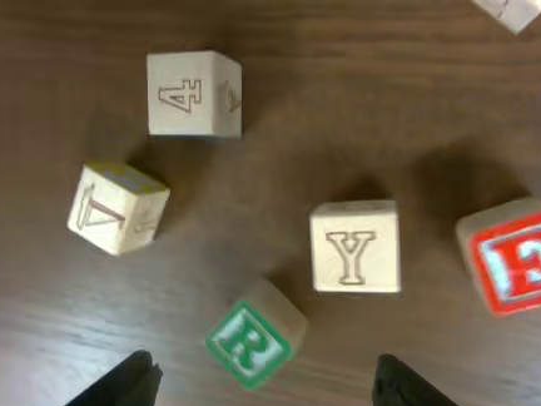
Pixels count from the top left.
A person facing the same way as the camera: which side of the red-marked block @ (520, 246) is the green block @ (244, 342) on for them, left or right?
Left
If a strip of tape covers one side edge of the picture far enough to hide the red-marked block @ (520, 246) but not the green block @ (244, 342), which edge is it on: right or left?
Right
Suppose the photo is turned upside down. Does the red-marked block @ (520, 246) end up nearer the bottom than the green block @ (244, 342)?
Yes
